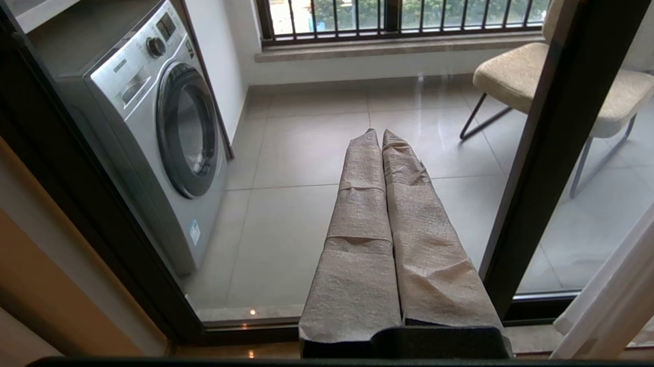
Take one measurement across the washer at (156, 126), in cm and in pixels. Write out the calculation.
Physical size ≈ 84.9 cm
Edges: (92, 5), (212, 229)
Size in the image = √((212 − 92)² + (229 − 5)²) = 254 px
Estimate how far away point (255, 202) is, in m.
1.62
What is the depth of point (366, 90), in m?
2.14
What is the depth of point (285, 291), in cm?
133.6
